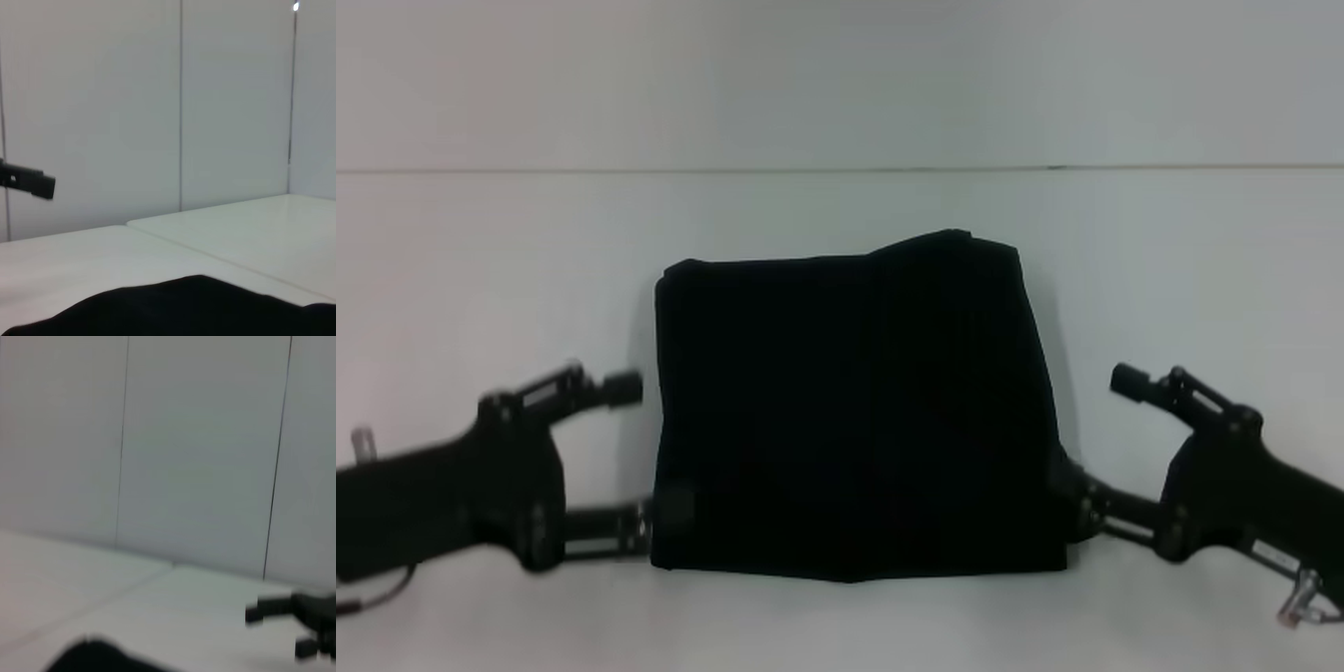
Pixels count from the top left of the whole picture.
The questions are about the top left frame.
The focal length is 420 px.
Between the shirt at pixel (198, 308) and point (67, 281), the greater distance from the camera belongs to point (67, 281).
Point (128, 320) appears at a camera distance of 17.5 in.
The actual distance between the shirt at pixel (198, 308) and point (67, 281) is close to 7.9 in.
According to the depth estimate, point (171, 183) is 40.6 in from the camera.
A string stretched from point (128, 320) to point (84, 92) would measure 21.8 in.
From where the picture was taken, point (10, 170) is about 19.9 in away.
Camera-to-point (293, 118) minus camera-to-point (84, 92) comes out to 14.5 in.
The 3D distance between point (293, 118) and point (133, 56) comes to 21.9 in.
